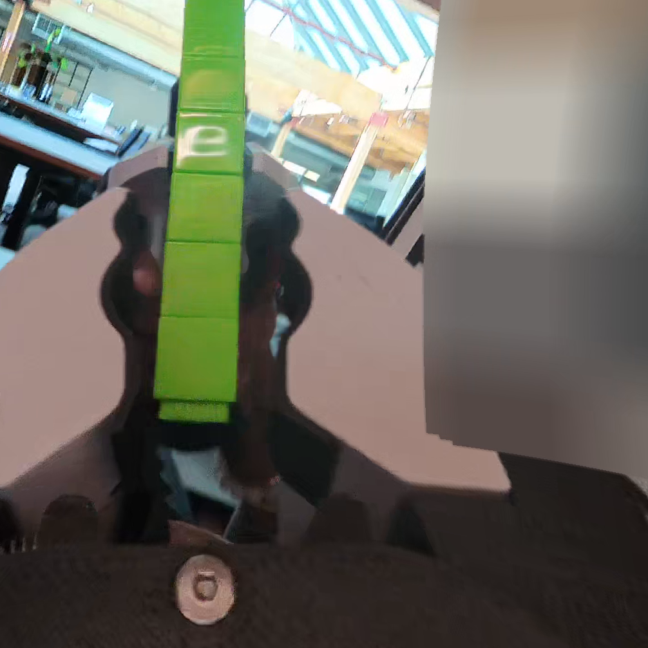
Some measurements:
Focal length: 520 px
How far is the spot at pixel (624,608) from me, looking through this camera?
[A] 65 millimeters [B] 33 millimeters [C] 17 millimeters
A
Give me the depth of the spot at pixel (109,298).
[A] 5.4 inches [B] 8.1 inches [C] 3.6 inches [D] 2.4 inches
C
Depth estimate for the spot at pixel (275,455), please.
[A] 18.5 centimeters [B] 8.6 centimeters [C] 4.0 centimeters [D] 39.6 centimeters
B
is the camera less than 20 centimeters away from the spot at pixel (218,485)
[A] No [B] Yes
A
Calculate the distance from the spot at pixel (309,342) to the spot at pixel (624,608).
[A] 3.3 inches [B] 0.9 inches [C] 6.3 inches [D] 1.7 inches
D
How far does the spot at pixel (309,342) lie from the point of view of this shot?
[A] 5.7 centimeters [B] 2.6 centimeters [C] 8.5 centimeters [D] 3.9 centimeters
C
